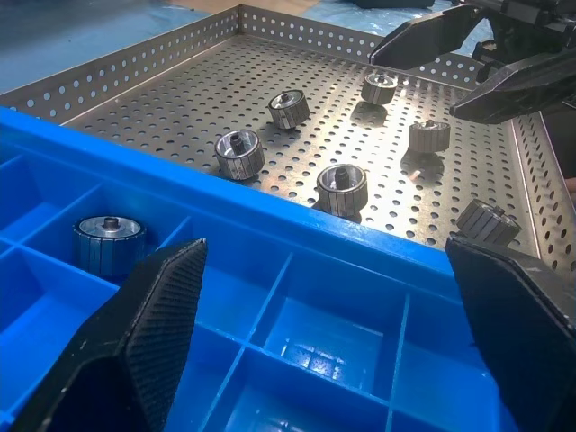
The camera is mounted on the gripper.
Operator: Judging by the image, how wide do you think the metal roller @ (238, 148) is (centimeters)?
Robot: Somewhere near 3.5 centimeters.
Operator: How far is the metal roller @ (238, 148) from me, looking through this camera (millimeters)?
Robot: Roughly 287 millimeters from the viewpoint.
